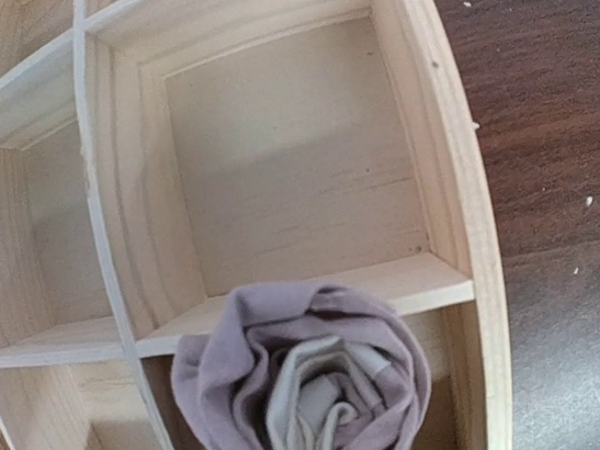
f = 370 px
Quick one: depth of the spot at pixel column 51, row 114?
12.1 centimetres
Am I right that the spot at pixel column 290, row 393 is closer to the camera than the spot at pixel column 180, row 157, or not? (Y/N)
Y
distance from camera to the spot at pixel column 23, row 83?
9.4 centimetres
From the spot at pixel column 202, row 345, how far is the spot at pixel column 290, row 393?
2.2 centimetres
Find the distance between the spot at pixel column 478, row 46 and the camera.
10.9 centimetres
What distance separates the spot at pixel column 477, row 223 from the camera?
6.5 centimetres
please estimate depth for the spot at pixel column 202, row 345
7.4 centimetres
